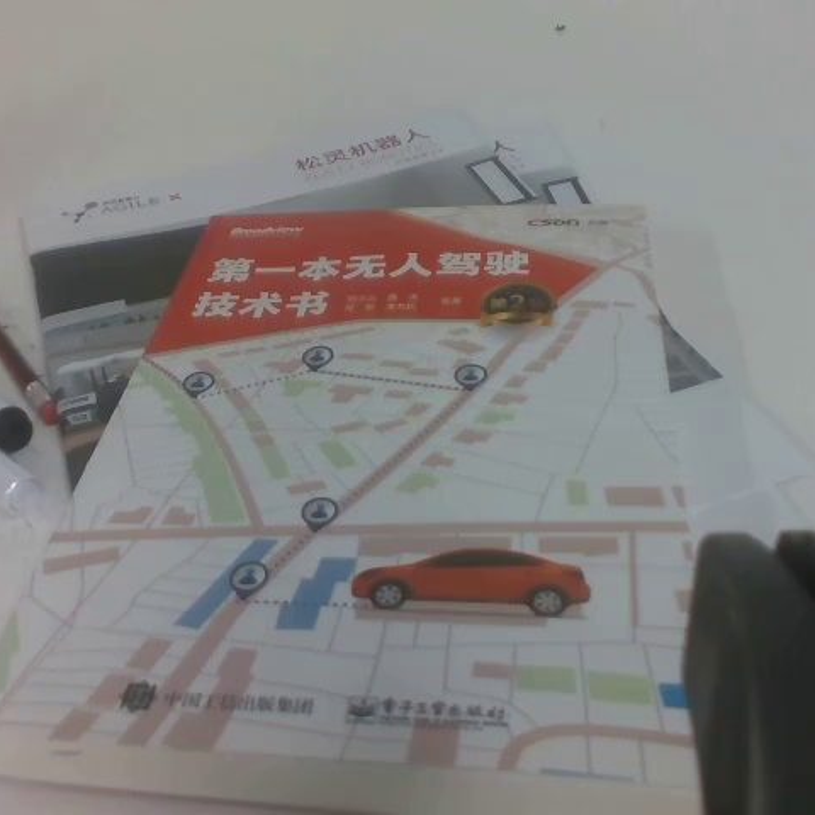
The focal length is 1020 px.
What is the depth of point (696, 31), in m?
0.572
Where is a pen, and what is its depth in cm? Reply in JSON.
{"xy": [34, 389], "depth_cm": 38.3}
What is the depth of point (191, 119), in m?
0.556
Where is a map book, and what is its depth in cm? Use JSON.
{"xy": [365, 567], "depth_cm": 28.0}
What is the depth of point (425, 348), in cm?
34.9
